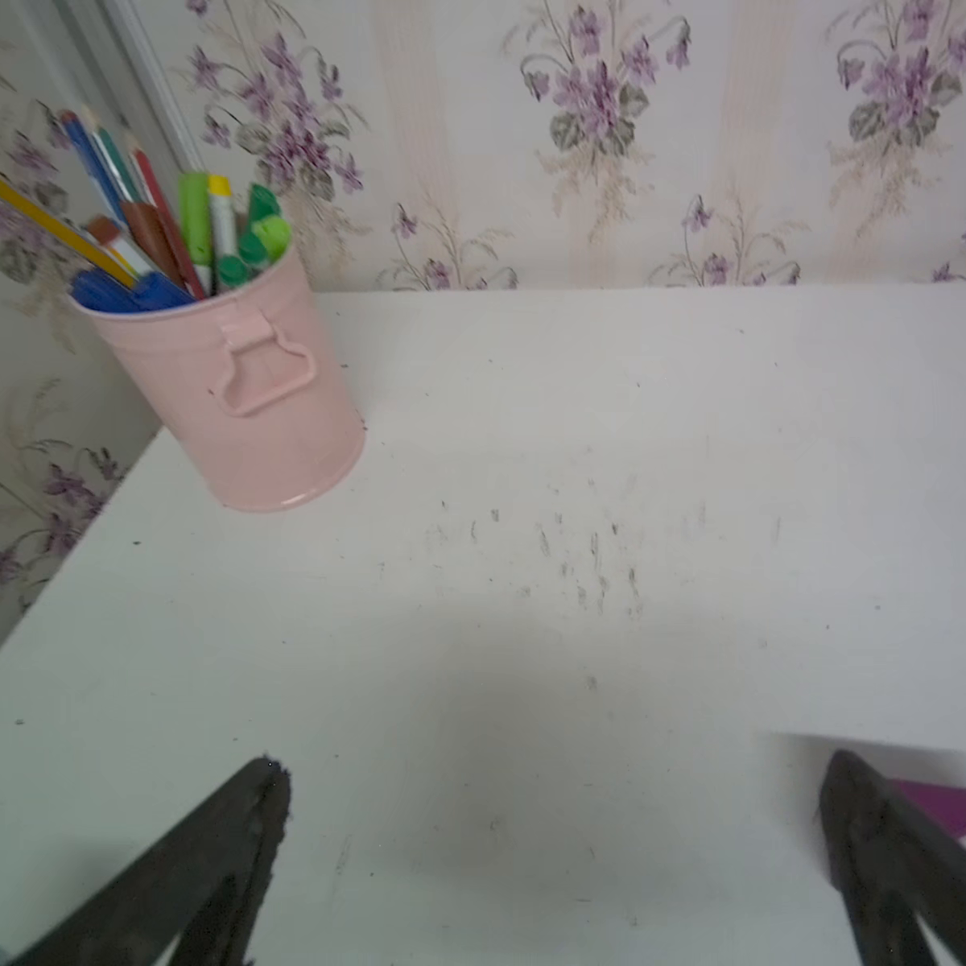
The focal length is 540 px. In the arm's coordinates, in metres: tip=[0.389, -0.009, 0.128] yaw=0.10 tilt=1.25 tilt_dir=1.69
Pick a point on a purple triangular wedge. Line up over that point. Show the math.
Purple triangular wedge: at (963, 810)
Going straight down, the gripper lands at: (579, 907)
Error right in the picture ≈ 0.121 m
Error up in the picture ≈ 0.018 m
Picture right, in the arm's axes = (cos(yaw), sin(yaw)) = (cos(0.10), sin(0.10)) = (0.995, 0.100)
Picture up, in the arm's axes = (-sin(yaw), cos(yaw)) = (-0.100, 0.995)
Move = error right · picture right + error up · picture up = 0.121 · (0.995, 0.100) + 0.018 · (-0.100, 0.995) = (0.119, 0.030) m
New position = tip + move = (0.389, -0.009) + (0.119, 0.030) = (0.508, 0.021) m
Length of the move = √(0.119² + 0.030²) = 0.123 m
Lined up before moving (within 0.02 m)? 0.123 ≥ 0.02, so no
